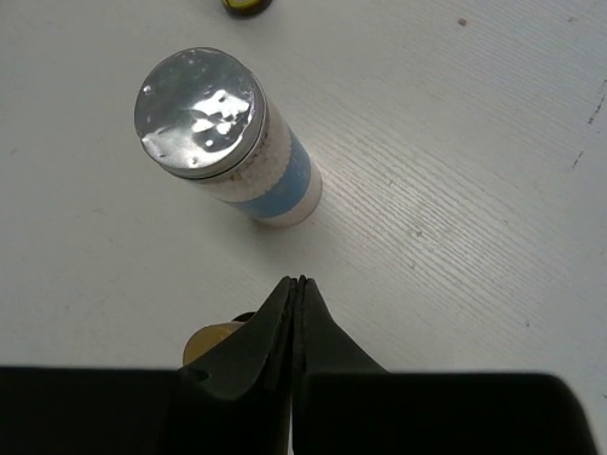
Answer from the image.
Input: How far is point (369, 338) from where the picture was taken?
A. 32.2 centimeters
B. 16.3 centimeters
C. 22.9 centimeters
D. 45.3 centimeters
Output: A
Input: Along the viewing direction, how far away is point (281, 47)?
A. 53.6 centimeters
B. 36.9 centimeters
C. 25.4 centimeters
Output: B
Input: Point (6, 358) is how far from the camera?
A. 77.6 centimeters
B. 18.7 centimeters
C. 38.1 centimeters
D. 158.1 centimeters
Output: C
Input: I want to know how far point (589, 15) is from point (416, 225).
A. 19.0 centimeters
B. 11.1 centimeters
C. 32.3 centimeters
D. 6.5 centimeters
Output: A
Input: Please tell me the depth of point (416, 225) as seen from the camera.
A. 131.0 centimeters
B. 32.7 centimeters
C. 65.4 centimeters
Output: B
Input: Is the gap between the camera and point (102, 68) smaller than 90 centimeters?
A. No
B. Yes
Output: B
